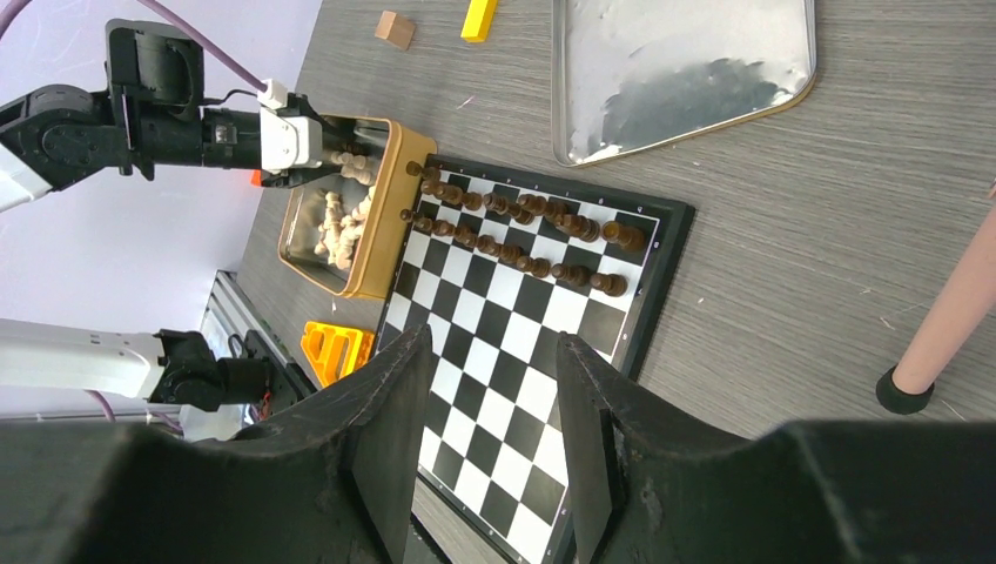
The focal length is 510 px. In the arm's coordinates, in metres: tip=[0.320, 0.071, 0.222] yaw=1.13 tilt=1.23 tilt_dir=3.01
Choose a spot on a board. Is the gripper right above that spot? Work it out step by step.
Board: pixel (496, 311)
Where the gripper would land: (725, 373)
Gap right in the image ≈ -0.172 m
Gap up in the image ≈ 0.055 m
Image right, in the arm's axes = (cos(yaw), sin(yaw)) = (cos(1.13), sin(1.13)) = (0.427, 0.904)
Image up, in the arm's axes = (-sin(yaw), cos(yaw)) = (-0.904, 0.427)
Move = gap right * image right + gap up * image up = -0.172 * (0.427, 0.904) + 0.055 * (-0.904, 0.427) = (-0.123, -0.132) m
Target = tip + move = (0.320, 0.071) + (-0.123, -0.132) = (0.197, -0.061) m
Length of the move = sqrt((-0.123)^2 + (-0.132)^2) = 0.180 m
Lined up (within 0.02 m)? 0.180 >= 0.02, so no
